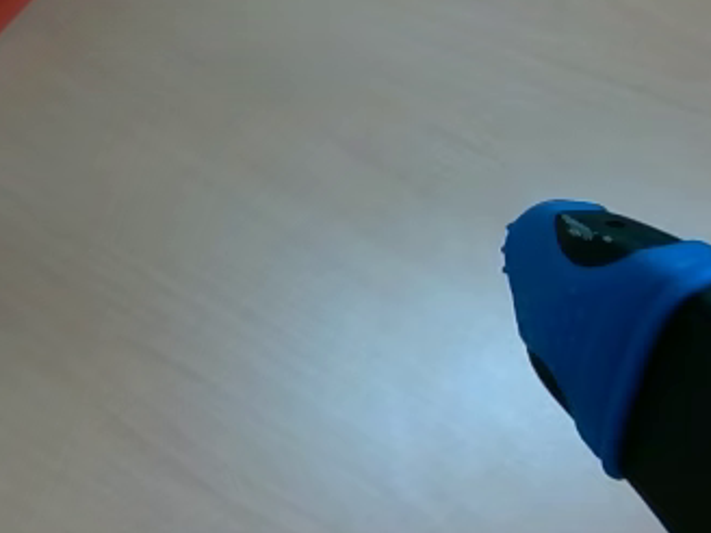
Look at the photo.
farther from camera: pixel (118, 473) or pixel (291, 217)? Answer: pixel (291, 217)
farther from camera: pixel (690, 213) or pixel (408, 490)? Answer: pixel (690, 213)
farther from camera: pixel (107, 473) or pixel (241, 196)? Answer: pixel (241, 196)
